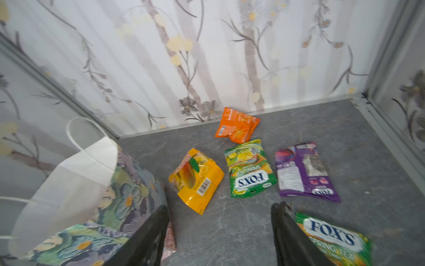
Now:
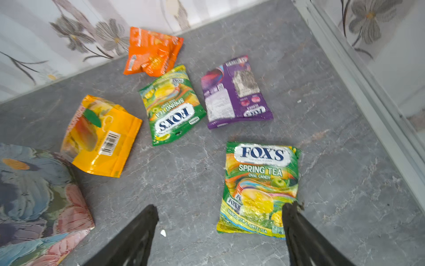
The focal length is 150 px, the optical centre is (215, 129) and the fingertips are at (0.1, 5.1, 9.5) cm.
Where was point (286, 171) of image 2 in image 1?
[358, 257]
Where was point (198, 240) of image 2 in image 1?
out of view
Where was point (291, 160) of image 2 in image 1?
[363, 249]
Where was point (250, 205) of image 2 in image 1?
out of view
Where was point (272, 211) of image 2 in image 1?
out of view
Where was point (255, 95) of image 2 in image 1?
[323, 177]
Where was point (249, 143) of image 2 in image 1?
[317, 218]
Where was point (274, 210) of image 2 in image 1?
out of view
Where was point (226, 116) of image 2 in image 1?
[296, 189]
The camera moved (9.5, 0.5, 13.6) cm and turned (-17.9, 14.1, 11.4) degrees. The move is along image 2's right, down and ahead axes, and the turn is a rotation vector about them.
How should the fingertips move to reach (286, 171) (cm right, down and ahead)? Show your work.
Same point in image 1: (358, 257)
Lens distortion: small
With the camera's turn undone = (358, 257) rotated by (17.9, -14.1, -11.4) degrees = (298, 161)
Parallax in x = 298 - 286 = 12 px
Pixels from centre = 298 - 215 = 83 px
Depth = (focal length · move right - pixels from centre · move ahead) / parallax = (150 · 9.5 - 83 · 13.6) / 12 = (1425 - 1128.8) / 12 = 296.2 / 12 = 24.7 cm
Right of the camera ≈ 11.6 cm
Down from the camera ≈ 6.4 cm
From the fingertips = (right, down, depth) - fingertips = (11.6, 6.4, 24.7) - (0.1, 5.1, 9.5) = (11.5, 1.3, 15.2) cm
Between the fingers? no
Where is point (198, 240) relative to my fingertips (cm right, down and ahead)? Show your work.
Same point in image 1: out of view, so can't triangulate
Estimated depth ≈ 27.3 cm
Right of the camera ≈ -3.2 cm
Down from the camera ≈ 18.9 cm
From the fingertips = (right, down, depth) - fingertips = (-3.2, 18.9, 27.3) - (0.1, 5.1, 9.5) = (-3.3, 13.8, 17.8) cm
Between the fingers? no
